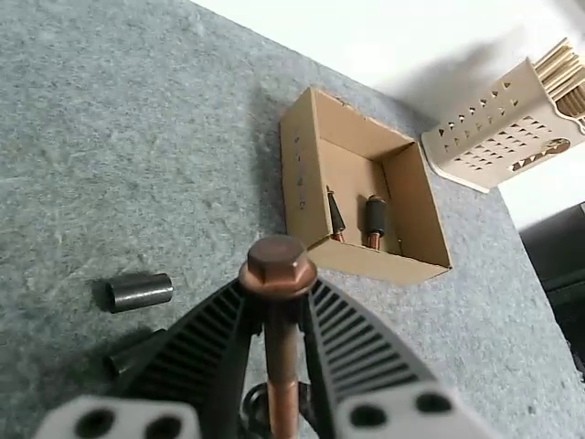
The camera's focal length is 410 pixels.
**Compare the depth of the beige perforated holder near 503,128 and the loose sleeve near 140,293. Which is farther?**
The beige perforated holder.

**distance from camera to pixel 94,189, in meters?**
About 0.263 meters.

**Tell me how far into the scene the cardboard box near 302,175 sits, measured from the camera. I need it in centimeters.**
About 34.6 centimeters.

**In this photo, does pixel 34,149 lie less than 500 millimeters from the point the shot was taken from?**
Yes.

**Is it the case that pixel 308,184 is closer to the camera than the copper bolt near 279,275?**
No.

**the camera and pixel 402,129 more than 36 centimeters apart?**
Yes.

